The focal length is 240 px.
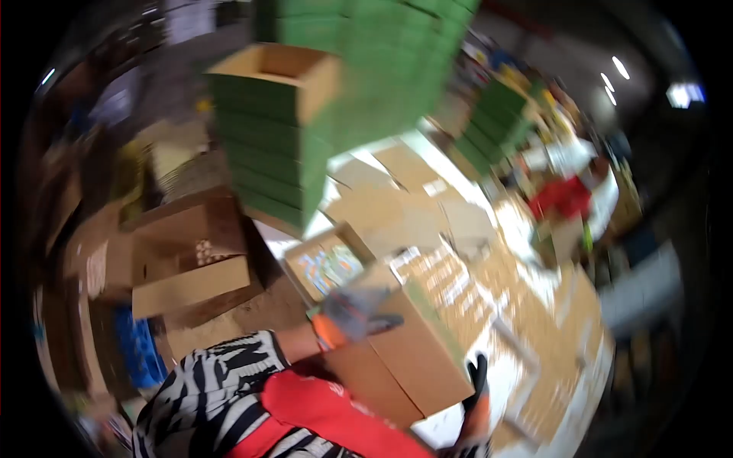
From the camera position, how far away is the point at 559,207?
0.977m

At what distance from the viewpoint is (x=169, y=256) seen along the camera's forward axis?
1.000 meters

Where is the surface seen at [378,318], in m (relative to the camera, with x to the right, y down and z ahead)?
(0.016, 0.142, 0.325)

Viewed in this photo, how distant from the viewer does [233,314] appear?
1191mm

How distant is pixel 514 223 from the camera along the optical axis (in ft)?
3.637

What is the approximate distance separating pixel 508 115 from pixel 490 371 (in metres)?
1.049

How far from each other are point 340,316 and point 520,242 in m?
1.099

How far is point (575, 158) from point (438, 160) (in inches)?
33.75

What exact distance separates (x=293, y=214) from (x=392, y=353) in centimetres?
47.4

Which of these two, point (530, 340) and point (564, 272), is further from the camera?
point (564, 272)

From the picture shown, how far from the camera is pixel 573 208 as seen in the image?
925mm

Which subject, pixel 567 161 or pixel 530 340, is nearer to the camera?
pixel 530 340

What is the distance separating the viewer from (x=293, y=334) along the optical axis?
1.036ft

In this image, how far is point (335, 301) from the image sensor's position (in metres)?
0.328

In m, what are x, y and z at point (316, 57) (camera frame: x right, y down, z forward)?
(-0.115, -0.367, 0.419)

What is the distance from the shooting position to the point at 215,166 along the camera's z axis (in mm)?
830

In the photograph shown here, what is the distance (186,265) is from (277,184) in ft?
2.966

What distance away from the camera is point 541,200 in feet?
3.499

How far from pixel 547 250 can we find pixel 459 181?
665 mm

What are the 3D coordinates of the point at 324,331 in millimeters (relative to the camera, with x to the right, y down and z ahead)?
(-64, 161, 313)
